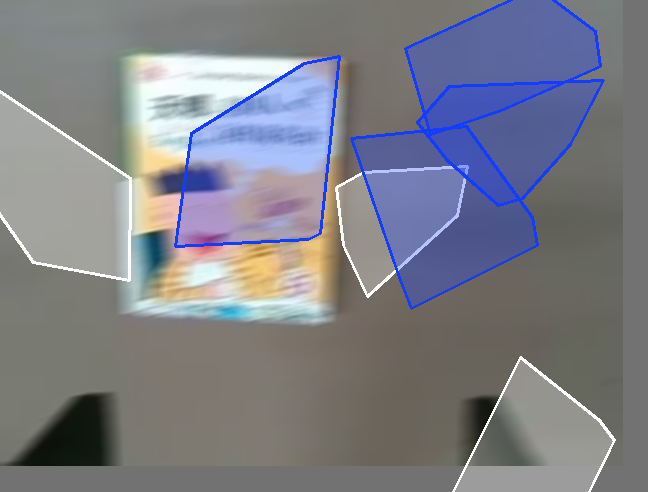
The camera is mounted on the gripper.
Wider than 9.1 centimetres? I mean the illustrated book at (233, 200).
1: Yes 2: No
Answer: 1
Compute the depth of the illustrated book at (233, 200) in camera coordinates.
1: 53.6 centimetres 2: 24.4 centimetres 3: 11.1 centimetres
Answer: 1
